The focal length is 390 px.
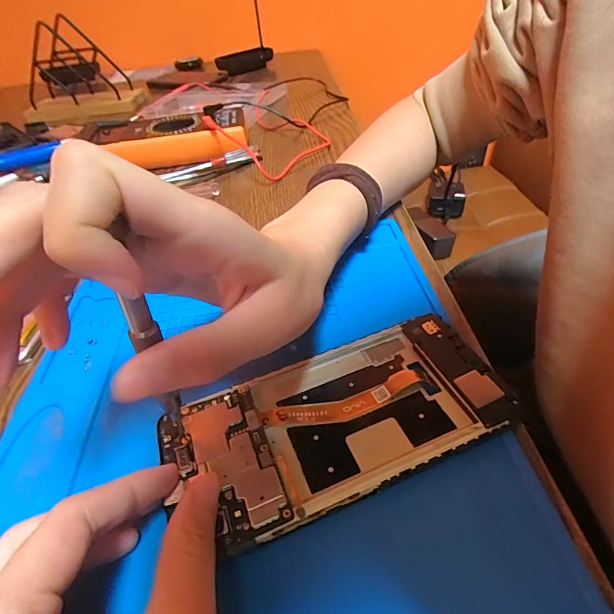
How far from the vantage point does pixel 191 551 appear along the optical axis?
0.122 m

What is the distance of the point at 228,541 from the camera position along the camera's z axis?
0.140 metres

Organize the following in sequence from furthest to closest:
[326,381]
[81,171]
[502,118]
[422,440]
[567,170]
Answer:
[502,118]
[567,170]
[326,381]
[422,440]
[81,171]

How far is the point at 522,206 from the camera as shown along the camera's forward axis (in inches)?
33.83

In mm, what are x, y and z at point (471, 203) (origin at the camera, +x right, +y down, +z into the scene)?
(374, -236, 891)

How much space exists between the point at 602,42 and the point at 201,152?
0.338 metres

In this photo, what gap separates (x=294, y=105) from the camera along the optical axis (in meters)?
0.603

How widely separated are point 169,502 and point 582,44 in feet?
0.982

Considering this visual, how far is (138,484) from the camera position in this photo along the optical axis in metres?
0.138

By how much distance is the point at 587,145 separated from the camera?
8.72 inches

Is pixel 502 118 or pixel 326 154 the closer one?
pixel 502 118

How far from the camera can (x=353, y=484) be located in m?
0.150

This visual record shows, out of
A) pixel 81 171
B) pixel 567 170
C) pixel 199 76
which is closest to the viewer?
pixel 81 171

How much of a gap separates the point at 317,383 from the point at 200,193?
0.240m

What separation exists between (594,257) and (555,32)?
132mm

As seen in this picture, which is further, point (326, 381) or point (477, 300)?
point (477, 300)

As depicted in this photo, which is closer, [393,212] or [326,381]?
[326,381]

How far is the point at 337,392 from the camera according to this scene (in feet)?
0.610

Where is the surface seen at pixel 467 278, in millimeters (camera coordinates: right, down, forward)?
(234, -42, 572)

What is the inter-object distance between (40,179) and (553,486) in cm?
49.7

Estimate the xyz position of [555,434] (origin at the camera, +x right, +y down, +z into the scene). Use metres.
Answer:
(0.182, 0.093, 0.287)

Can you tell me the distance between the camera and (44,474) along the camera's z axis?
17.4 centimetres

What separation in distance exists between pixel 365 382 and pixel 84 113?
0.657 m
